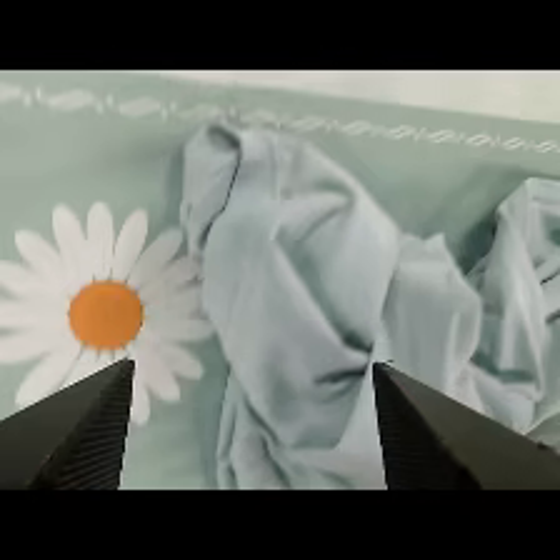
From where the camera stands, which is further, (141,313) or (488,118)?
(488,118)

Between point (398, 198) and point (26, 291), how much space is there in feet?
0.785

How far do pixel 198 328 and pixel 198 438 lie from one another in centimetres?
6.2

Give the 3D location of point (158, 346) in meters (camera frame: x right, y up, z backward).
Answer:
(-0.055, -0.030, -0.323)

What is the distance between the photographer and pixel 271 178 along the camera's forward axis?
35.4 centimetres

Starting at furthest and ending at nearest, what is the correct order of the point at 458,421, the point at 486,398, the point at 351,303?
the point at 486,398
the point at 351,303
the point at 458,421

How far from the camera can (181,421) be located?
1.083 feet

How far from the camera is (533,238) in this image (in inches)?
17.97

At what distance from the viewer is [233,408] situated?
344mm

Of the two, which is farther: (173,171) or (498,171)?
(498,171)

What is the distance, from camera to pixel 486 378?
1.422 ft

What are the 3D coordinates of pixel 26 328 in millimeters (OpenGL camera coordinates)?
(-114, -19, -293)

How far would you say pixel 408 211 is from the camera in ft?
1.319

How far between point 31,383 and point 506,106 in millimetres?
377

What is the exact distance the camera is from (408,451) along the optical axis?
0.103 m

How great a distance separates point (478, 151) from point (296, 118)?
0.494 ft

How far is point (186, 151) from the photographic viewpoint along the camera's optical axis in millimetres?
332

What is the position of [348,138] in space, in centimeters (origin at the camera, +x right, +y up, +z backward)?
(5.6, 9.6, -38.1)

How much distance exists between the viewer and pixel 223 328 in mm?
339

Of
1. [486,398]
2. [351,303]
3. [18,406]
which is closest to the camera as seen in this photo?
[18,406]

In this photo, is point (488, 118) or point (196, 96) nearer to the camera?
point (196, 96)

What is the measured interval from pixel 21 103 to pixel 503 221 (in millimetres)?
334

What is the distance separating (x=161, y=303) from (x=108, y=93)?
114 mm
